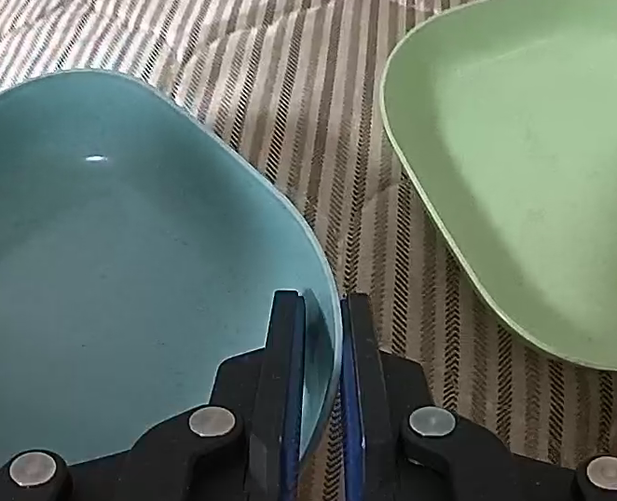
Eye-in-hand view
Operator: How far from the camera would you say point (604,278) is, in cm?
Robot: 16.9 cm
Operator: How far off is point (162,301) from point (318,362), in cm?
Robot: 4.9 cm
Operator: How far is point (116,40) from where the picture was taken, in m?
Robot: 0.240 m
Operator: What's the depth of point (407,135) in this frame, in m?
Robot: 0.182 m
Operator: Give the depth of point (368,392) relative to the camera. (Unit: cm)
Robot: 8.9 cm
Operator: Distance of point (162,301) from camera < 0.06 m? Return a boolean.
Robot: False
